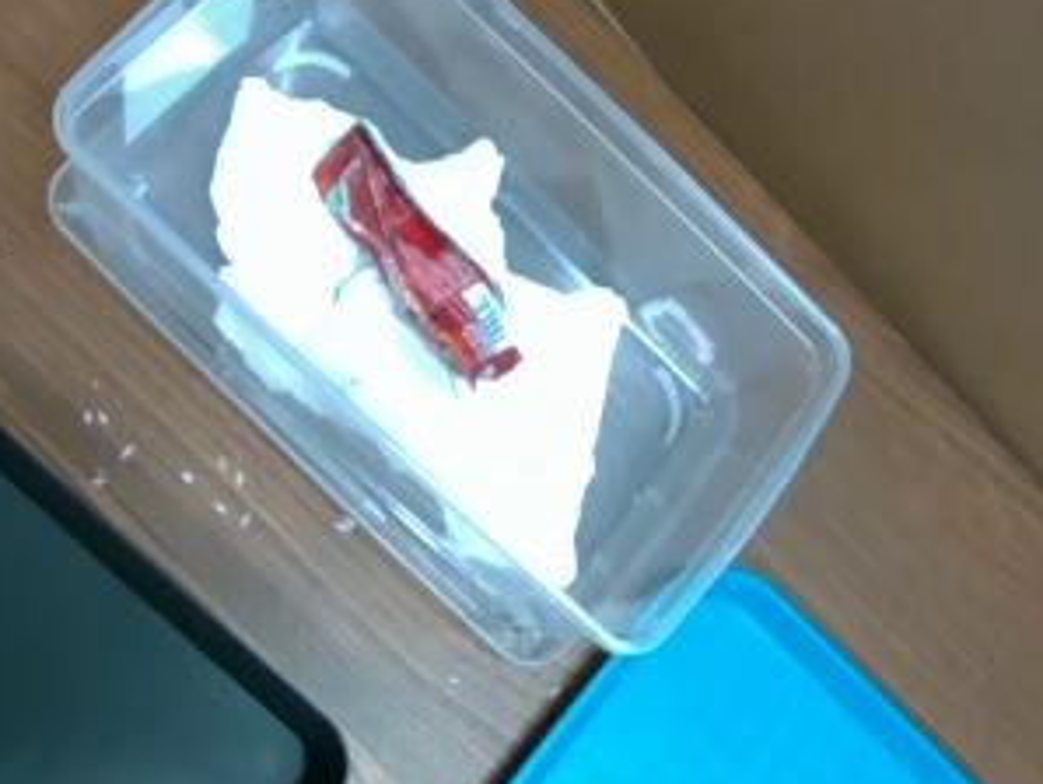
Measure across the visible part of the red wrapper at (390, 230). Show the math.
Real size ≈ 13.4 cm
Opposite edges: (327, 155), (508, 369)
Apparent size = √((508 - 327)² + (369 - 155)²) = 280 px
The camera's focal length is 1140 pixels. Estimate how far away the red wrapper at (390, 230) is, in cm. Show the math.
Distance from the camera = focal length · real size / apparent size = 1140 · 13.4 / 280 = 54.6 cm
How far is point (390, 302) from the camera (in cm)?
53.7
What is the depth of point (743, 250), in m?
0.508
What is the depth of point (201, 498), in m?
0.512
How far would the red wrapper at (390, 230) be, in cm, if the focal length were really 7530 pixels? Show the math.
Distance from the camera = focal length · real size / apparent size = 7530 · 13.4 / 280 = 360.4 cm
